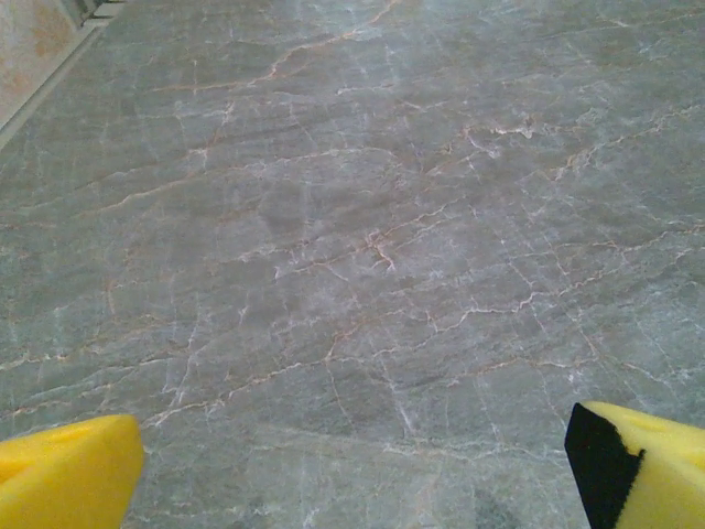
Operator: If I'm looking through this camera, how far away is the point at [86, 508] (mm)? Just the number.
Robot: 77
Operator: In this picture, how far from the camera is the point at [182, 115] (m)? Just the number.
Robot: 0.259
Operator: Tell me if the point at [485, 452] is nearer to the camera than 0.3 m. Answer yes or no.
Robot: yes
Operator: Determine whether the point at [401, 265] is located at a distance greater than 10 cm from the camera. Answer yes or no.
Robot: yes
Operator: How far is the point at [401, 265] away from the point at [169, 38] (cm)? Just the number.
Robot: 26.4
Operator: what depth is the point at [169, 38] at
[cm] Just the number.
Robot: 31.7
